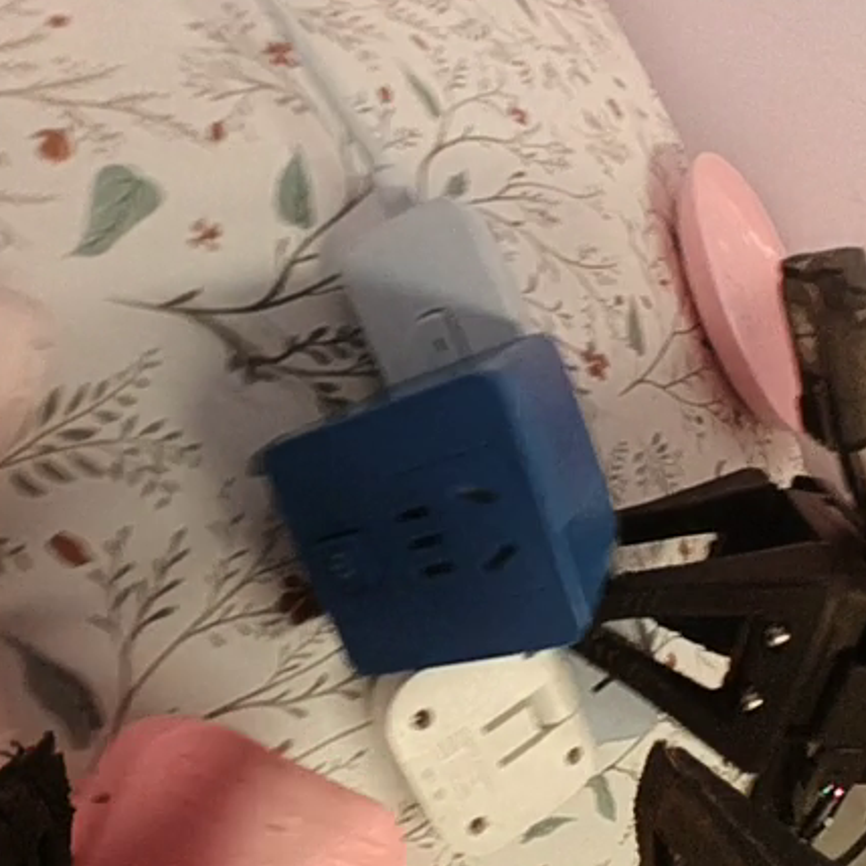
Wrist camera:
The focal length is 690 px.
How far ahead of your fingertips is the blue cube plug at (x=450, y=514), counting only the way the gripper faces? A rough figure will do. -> 5 centimeters
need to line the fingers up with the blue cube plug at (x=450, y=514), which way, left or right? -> right
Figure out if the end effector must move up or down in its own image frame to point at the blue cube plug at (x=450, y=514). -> up
